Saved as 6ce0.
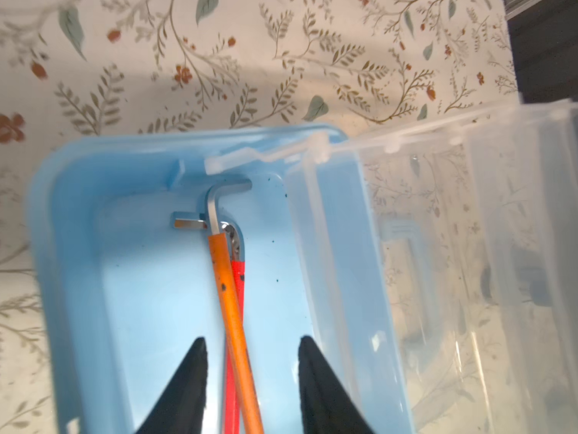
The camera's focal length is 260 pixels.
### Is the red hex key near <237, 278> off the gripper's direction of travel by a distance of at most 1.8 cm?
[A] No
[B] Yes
A

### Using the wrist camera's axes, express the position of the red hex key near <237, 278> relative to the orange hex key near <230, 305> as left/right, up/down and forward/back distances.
Right by 0.4 cm; up by 1.2 cm; forward by 1.4 cm.

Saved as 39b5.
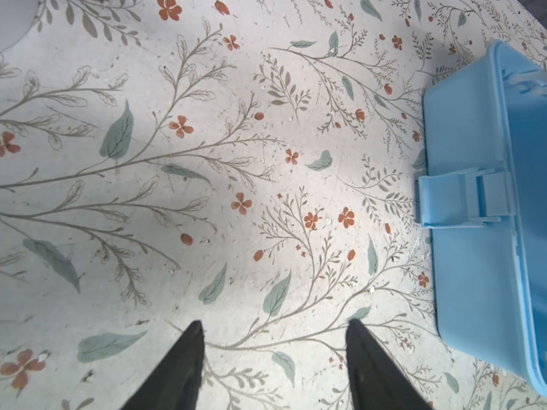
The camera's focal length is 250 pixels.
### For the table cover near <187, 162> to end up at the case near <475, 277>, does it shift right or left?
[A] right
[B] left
A

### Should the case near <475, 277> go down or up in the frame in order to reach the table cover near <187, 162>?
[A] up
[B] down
A

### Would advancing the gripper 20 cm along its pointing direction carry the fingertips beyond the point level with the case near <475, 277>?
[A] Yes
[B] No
A

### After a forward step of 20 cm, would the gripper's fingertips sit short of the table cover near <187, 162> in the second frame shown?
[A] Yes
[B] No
B

